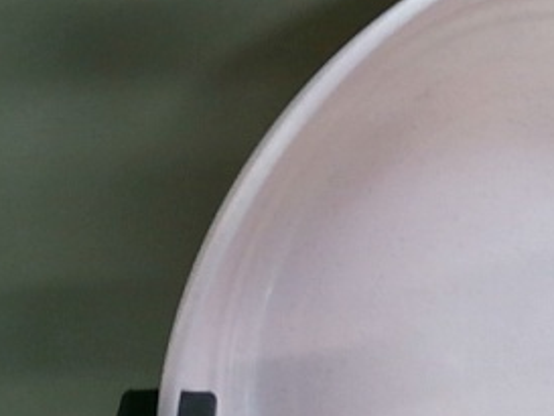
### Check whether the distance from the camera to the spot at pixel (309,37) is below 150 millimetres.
no

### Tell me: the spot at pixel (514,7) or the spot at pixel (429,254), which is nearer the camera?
the spot at pixel (514,7)

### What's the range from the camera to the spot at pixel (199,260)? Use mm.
141 millimetres

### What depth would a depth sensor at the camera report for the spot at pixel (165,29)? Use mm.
186 millimetres

